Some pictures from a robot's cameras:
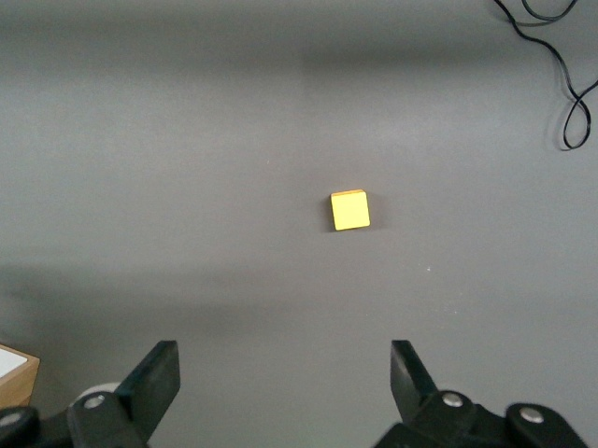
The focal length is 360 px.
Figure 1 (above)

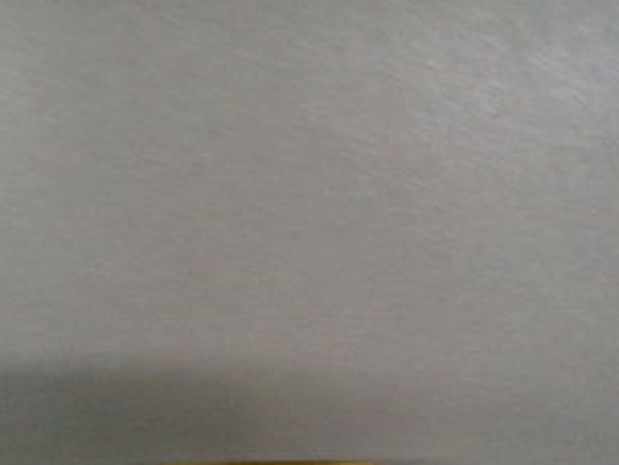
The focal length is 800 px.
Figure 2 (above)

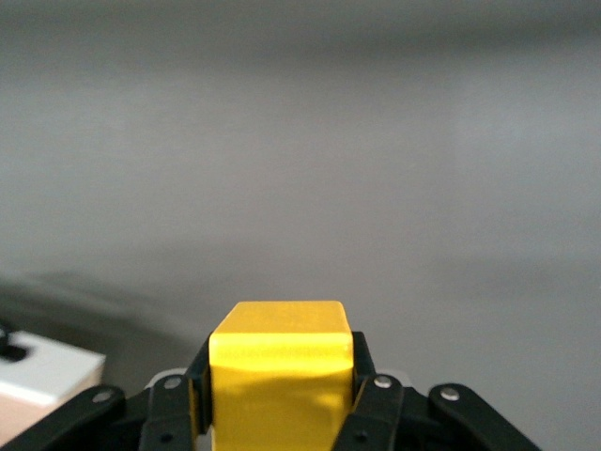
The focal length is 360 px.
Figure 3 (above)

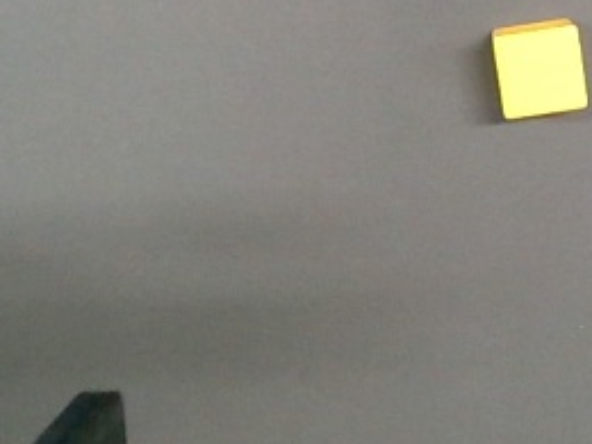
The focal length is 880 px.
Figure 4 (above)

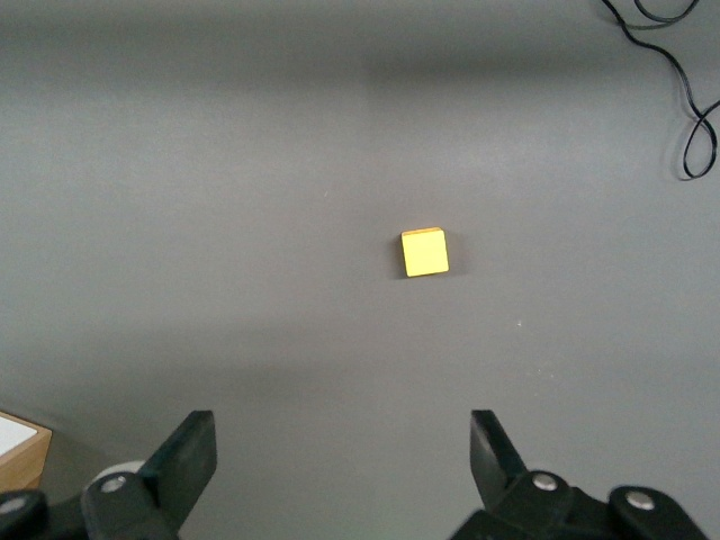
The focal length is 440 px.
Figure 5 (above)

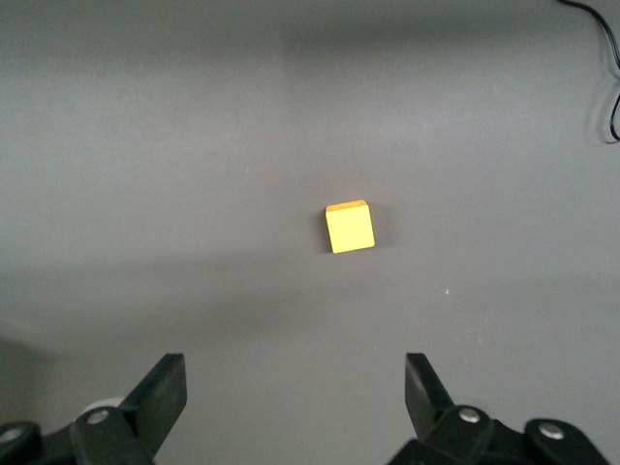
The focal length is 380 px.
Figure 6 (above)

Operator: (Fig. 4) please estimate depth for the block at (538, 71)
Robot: About 499 mm from the camera.
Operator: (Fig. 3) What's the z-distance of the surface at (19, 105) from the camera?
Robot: Roughly 479 mm.
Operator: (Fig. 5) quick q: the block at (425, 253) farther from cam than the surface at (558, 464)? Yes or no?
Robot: no
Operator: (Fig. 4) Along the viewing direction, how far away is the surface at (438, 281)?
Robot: Its depth is about 601 mm.
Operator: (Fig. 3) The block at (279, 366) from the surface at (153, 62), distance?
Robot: 460 mm
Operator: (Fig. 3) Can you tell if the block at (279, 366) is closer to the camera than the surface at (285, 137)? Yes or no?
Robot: yes
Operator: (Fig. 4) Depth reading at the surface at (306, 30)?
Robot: Its depth is about 569 mm.
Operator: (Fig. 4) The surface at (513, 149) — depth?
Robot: Estimated at 565 mm.
